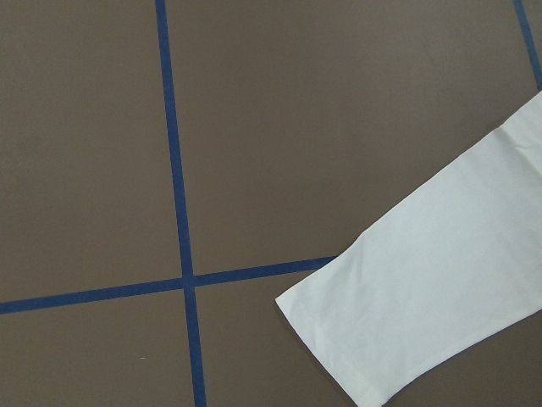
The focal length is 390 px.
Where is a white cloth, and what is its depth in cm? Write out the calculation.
Position in the image: (445, 271)
Endpoints: (407, 197), (507, 326)
Span in the image = √((507 − 407)² + (326 − 197)²) = 163 px
Actual span ≈ 15.4 cm
Distance from the camera = focal length × actual span ÷ span in the image = 390 × 15.4 ÷ 163 = 36.8 cm
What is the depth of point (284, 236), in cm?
37.6
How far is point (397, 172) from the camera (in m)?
0.397
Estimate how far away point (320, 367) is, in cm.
35.8
